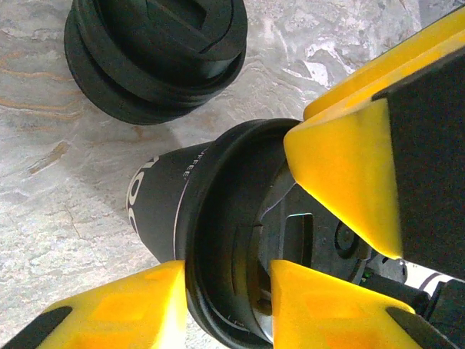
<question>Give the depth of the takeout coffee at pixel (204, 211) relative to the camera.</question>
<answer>The takeout coffee at pixel (204, 211) sits about 3.8 in away.</answer>
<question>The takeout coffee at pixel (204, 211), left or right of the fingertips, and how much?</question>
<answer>About 0.3 in to the left, I think.</answer>
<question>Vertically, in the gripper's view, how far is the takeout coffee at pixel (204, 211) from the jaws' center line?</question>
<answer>Approximately 0.7 in up.</answer>
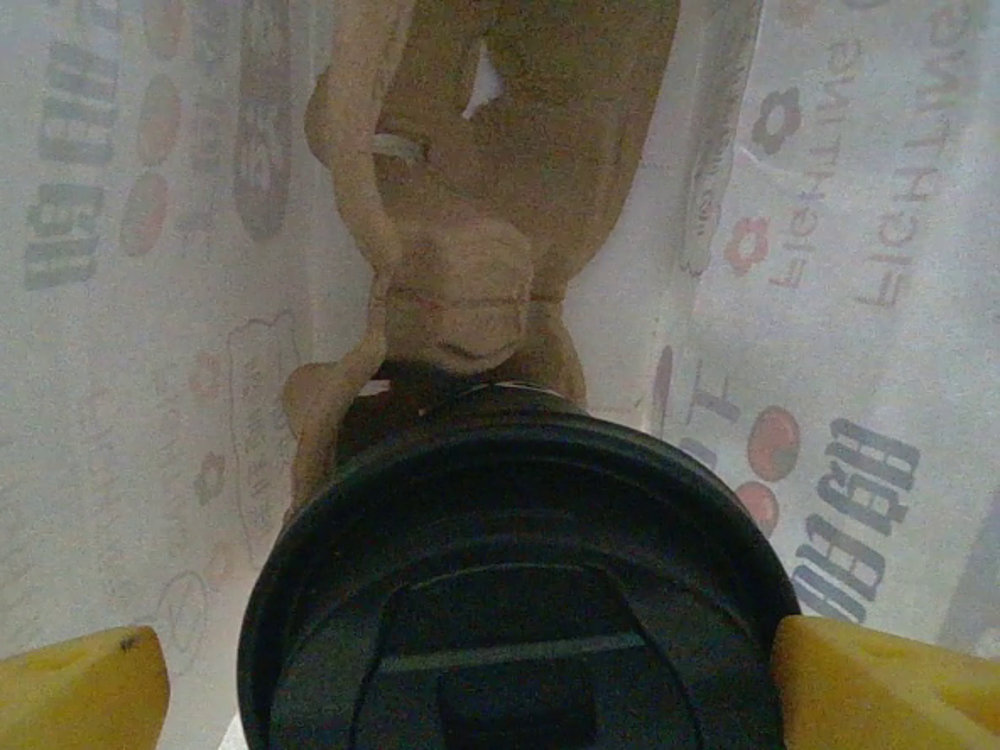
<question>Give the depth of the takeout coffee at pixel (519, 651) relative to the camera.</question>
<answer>The takeout coffee at pixel (519, 651) sits about 3.3 in away.</answer>
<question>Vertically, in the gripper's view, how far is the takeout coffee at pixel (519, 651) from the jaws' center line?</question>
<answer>Approximately 0.3 in up.</answer>
